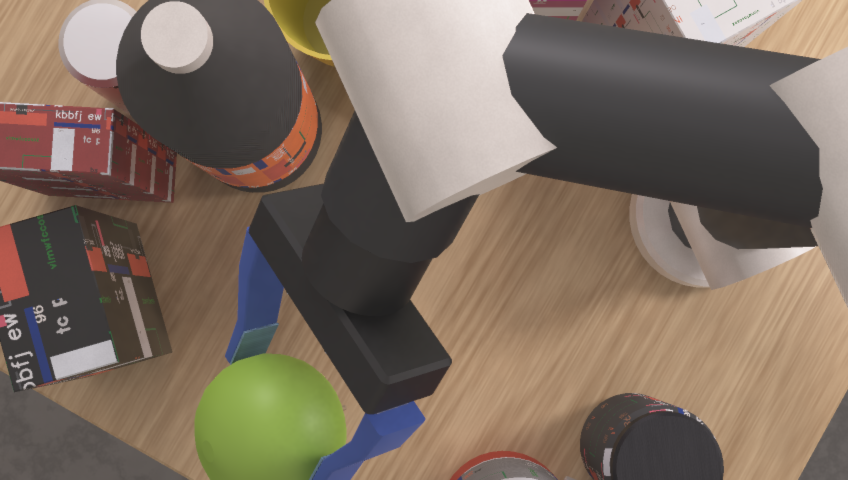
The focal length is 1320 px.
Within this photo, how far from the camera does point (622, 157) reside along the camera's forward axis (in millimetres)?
451

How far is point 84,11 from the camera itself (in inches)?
30.39

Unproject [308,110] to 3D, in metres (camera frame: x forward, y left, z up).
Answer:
(0.792, 0.069, 0.078)

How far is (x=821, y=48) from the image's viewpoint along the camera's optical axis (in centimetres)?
90.9

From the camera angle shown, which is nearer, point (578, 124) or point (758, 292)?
point (578, 124)

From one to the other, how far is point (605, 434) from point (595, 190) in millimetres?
186

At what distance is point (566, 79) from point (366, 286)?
0.131 metres

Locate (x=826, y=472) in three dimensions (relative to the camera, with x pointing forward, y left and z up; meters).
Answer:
(1.728, -0.526, -0.304)

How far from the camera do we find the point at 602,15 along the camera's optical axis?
32.88 inches

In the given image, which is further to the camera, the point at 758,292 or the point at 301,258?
the point at 758,292

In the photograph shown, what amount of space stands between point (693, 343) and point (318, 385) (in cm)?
36.2

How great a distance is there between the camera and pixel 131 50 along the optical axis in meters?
0.647

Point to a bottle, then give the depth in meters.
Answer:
(220, 90), 0.633 meters

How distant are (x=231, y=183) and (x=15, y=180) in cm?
13.4

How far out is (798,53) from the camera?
908 millimetres

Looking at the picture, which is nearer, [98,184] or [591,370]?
[98,184]

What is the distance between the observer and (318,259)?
21.17 inches

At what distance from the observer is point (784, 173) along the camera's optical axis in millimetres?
434
